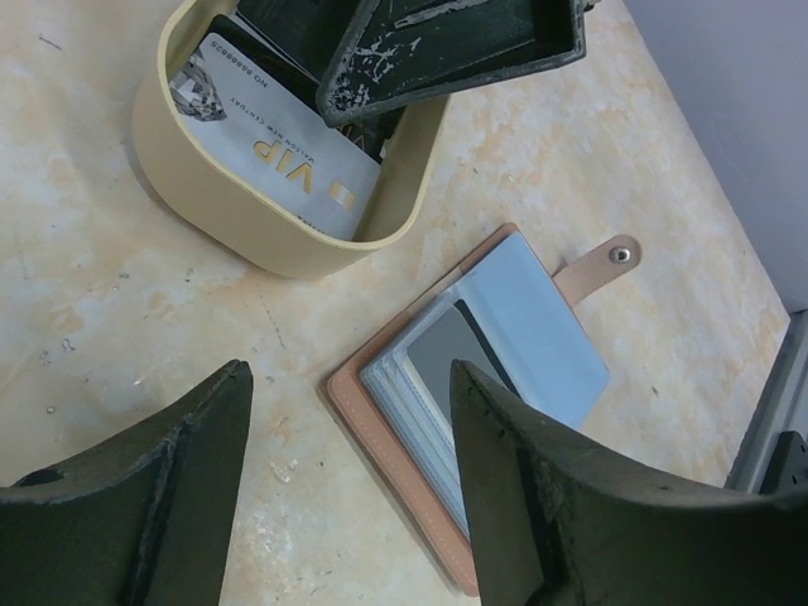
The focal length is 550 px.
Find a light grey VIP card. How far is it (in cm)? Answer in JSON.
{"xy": [255, 126], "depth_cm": 20.4}
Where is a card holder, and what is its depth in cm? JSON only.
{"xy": [381, 434], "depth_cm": 20.8}
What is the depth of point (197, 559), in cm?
9.8
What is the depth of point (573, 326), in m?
0.290
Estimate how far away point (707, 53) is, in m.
0.537
